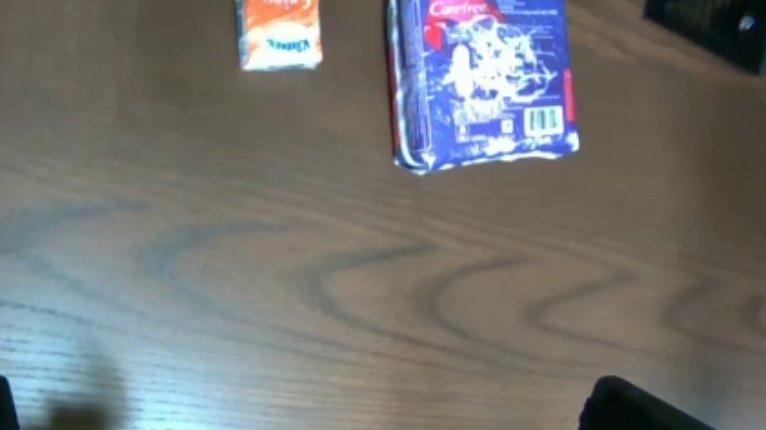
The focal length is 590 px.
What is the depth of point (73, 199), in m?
0.391
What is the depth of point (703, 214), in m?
0.524
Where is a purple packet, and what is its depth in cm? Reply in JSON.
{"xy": [481, 71], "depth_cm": 39.9}
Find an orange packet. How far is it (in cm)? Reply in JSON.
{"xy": [279, 19], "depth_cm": 39.0}
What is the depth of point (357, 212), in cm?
44.1
